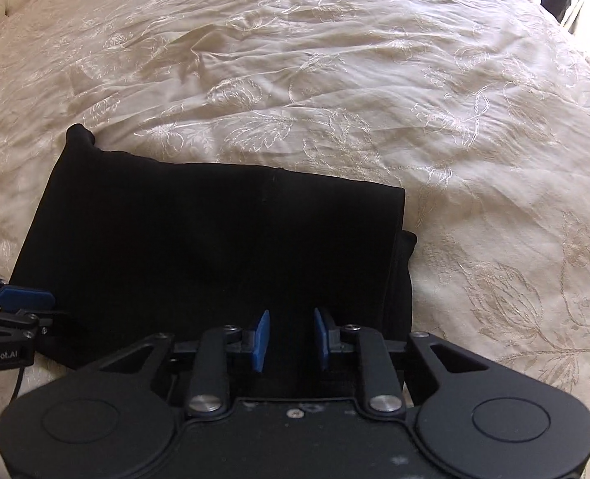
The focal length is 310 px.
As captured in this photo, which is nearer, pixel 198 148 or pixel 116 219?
pixel 116 219

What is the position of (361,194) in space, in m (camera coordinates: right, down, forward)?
(0.040, -0.027, 0.180)

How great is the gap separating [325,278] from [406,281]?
0.051m

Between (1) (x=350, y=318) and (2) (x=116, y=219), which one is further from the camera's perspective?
(2) (x=116, y=219)

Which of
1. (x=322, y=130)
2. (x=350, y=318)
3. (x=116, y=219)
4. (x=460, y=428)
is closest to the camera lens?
(x=460, y=428)

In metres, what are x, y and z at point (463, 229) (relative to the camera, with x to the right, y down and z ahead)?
(0.115, -0.007, 0.189)

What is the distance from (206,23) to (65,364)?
1.409 feet

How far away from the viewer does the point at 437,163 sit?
0.683 ft

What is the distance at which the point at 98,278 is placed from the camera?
18.3 centimetres

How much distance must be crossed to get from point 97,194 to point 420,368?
25.6cm

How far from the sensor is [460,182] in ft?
0.651

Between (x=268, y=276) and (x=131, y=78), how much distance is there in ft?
1.067

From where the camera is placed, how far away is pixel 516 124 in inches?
8.84

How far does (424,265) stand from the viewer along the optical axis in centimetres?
18.6

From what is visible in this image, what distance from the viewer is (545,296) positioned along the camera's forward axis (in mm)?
161

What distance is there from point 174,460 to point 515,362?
0.196m

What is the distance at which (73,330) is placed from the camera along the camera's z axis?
17.0cm

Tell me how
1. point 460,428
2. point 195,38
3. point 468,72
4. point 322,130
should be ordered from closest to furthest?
point 460,428 → point 322,130 → point 468,72 → point 195,38

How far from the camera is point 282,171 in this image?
0.592 feet

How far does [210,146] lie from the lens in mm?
238

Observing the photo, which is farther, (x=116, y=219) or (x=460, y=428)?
(x=116, y=219)

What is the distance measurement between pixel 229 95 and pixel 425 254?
222 mm

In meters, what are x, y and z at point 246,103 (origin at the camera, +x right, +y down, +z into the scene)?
(-0.044, -0.123, 0.259)
